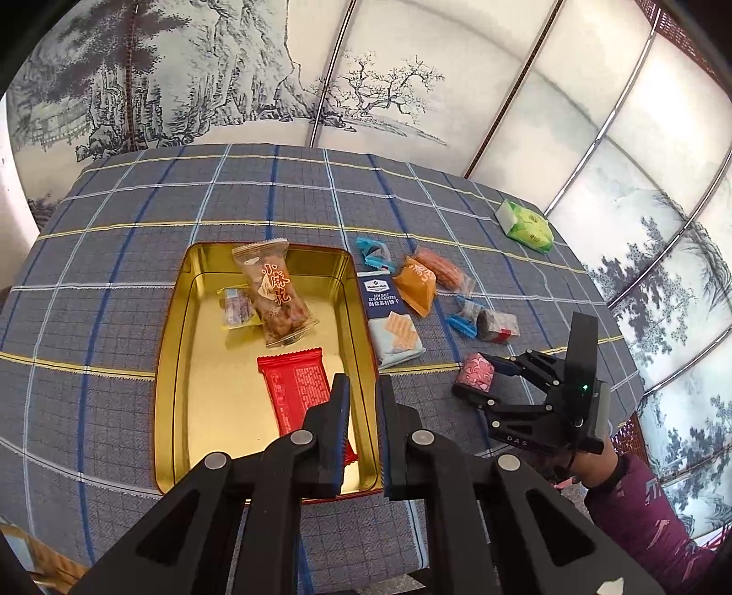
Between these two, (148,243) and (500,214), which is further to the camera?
(500,214)

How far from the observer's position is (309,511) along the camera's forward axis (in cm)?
18.5

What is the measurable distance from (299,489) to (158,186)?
1.631ft

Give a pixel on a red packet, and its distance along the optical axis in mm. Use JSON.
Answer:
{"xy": [298, 389], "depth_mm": 230}

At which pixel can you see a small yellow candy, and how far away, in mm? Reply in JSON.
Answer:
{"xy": [236, 309], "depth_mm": 247}

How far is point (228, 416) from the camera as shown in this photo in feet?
0.689

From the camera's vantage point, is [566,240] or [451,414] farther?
[566,240]

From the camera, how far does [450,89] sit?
54.2cm

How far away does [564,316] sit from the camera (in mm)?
452

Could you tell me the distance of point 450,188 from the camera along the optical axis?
1.977 feet

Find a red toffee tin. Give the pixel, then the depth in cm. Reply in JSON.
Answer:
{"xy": [366, 339], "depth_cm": 24.5}

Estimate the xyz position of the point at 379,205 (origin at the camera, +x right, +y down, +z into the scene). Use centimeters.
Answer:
(2.6, -18.2, 45.8)

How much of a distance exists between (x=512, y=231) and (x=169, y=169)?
69.7cm

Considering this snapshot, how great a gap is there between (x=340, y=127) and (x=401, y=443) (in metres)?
0.748

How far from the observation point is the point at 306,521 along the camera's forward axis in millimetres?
179

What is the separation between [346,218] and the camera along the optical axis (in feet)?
1.342

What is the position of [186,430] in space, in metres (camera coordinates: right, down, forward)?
(-0.150, 0.100, 0.188)

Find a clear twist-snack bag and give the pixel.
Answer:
(275, 293)

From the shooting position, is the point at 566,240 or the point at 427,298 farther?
the point at 566,240

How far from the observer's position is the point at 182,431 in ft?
0.610

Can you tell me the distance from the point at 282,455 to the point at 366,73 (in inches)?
29.32
